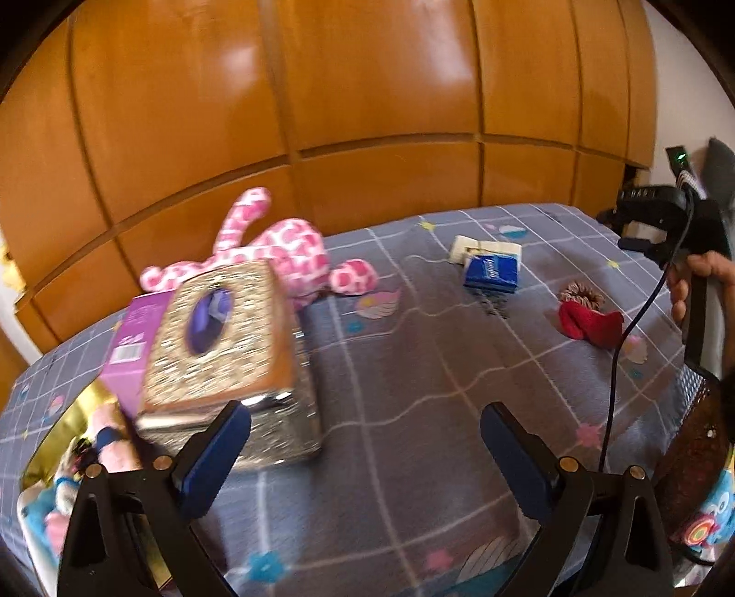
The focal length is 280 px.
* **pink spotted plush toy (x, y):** (285, 248)
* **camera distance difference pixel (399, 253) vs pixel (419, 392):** 181 millimeters
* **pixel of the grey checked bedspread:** (414, 368)
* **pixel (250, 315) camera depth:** 187 millimeters
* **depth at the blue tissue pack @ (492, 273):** 330 millimeters
